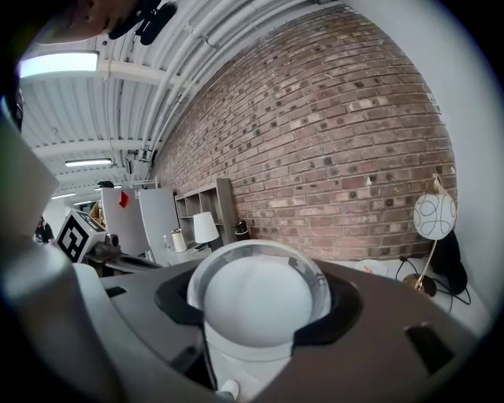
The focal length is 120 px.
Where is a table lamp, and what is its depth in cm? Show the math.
Pixel: (205, 230)
Endpoints: (203, 212), (207, 242)
Span in pixels = √((207 - 203)² + (242 - 212)²) = 30 px
True span ≈ 18.5 cm
Depth = focal length · true span / span in pixels = 120 · 18.5 / 30 = 74.0 cm
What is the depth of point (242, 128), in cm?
78.0
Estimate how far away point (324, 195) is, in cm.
54.2
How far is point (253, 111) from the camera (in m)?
0.700
